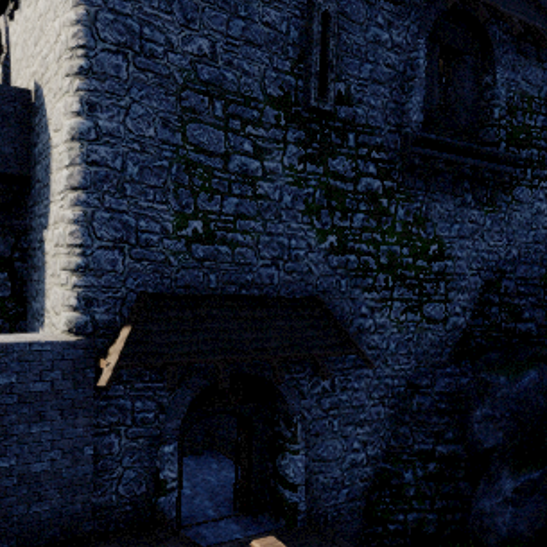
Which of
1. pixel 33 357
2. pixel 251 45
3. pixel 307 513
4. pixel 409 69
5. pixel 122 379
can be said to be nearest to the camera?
pixel 33 357

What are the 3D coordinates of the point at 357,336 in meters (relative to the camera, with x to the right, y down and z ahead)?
(2.18, 1.63, 14.42)

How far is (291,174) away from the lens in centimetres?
1324

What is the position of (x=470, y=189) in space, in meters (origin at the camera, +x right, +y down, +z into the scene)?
(5.68, -2.36, 16.34)

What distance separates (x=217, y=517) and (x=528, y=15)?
15494mm

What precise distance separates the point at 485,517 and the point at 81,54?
1363 centimetres

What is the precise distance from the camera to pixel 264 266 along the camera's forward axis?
42.5 ft

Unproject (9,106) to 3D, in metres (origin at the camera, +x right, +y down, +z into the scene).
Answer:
(-6.23, -3.92, 14.34)

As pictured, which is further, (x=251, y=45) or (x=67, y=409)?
(x=251, y=45)

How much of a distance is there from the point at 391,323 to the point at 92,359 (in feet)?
25.3

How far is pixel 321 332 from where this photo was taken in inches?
520

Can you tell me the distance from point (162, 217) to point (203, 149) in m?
1.69

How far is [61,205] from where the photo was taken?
37.6 feet

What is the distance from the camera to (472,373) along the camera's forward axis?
15.7 m

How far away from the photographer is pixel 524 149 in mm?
17497

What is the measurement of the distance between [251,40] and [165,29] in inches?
75.4

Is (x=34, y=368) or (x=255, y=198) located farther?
(x=255, y=198)

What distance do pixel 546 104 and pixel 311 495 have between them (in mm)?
13786

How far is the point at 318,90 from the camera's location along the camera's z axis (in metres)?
13.4

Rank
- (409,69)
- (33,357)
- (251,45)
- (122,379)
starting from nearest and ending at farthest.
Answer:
(33,357) → (122,379) → (251,45) → (409,69)

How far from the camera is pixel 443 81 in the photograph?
53.8 feet

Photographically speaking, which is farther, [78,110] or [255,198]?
[255,198]

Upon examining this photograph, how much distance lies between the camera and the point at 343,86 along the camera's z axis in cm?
1390
